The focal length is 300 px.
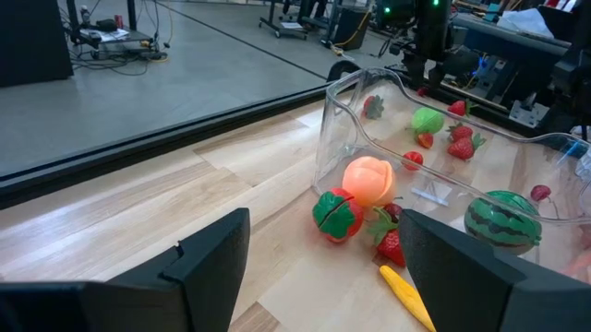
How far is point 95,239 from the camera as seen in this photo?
0.252 m

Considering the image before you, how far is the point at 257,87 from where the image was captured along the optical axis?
2277 mm

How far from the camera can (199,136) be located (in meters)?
0.416

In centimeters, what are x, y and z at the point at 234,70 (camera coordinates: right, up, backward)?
(-52.4, 81.1, -244.5)

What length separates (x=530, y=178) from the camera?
0.384 meters

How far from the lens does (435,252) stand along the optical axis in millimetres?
83

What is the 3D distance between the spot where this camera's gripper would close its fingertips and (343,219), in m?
0.159

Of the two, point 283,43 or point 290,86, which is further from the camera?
point 283,43

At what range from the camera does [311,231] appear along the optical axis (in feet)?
0.989

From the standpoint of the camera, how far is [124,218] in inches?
10.84

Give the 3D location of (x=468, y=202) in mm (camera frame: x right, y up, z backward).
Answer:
(144, -28, -250)

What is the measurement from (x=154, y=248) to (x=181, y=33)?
3129 millimetres

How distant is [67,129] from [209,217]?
169.5cm

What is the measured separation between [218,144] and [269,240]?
179mm

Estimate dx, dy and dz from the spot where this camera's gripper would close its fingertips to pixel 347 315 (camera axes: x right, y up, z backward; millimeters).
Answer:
(29, -97, -127)

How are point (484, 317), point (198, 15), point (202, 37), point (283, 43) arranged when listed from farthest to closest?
1. point (198, 15)
2. point (283, 43)
3. point (202, 37)
4. point (484, 317)

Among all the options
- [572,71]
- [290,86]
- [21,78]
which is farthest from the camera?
[290,86]

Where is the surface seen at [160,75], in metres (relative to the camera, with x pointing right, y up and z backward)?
(-1.004, 0.687, -2.165)

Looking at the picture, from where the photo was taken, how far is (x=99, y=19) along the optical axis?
8.317ft

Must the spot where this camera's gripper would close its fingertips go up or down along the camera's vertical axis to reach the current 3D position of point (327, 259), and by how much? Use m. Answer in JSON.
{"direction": "down", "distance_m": 0.064}

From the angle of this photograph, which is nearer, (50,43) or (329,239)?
(329,239)

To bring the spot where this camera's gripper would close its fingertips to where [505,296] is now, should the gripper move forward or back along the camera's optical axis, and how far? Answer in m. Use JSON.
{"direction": "back", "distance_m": 0.050}

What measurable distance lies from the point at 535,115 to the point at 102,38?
2752mm

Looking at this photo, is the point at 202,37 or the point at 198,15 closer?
the point at 202,37

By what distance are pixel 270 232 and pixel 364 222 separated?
0.094 metres

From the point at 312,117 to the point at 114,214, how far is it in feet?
1.139

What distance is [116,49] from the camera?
7.709ft
